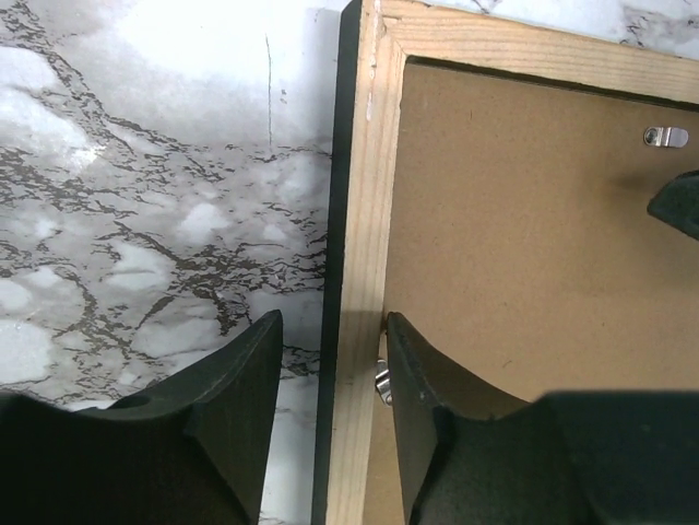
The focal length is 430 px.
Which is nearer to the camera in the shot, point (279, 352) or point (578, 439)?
point (578, 439)

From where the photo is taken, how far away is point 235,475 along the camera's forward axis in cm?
9.0

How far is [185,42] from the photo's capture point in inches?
4.88

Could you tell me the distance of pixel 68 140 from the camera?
4.75 inches

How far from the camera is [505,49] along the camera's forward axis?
0.134 m

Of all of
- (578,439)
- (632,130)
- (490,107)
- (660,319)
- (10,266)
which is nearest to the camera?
(578,439)

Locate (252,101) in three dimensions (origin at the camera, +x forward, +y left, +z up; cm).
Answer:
(13.3, 3.1, 5.2)

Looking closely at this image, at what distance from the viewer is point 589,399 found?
34 millimetres

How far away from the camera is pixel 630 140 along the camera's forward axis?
0.171 metres

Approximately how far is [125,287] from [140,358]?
25 millimetres

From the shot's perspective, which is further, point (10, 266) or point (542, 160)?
point (542, 160)

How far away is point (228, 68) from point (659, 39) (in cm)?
17.5

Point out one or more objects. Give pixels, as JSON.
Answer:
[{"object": "metal clip", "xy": [382, 381]}]

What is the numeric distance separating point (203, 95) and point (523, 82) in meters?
0.108

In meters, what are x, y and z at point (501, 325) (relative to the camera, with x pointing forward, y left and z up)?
(0.171, -0.060, -0.023)

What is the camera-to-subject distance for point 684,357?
21.3 cm

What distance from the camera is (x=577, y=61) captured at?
0.143m

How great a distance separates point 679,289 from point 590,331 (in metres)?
0.055
